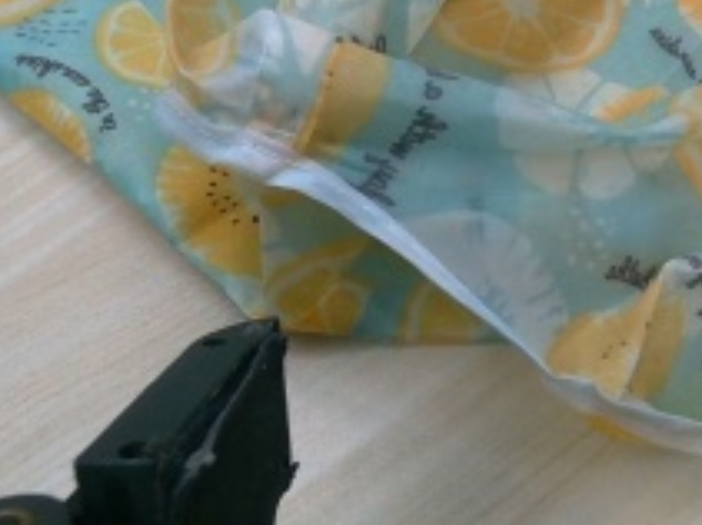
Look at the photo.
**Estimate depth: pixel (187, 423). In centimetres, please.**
7 cm

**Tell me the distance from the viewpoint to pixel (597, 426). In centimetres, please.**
15 cm

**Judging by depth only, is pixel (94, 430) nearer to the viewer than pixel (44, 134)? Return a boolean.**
true

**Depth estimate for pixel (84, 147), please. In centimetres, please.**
19 cm

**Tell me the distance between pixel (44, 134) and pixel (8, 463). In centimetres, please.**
8 cm

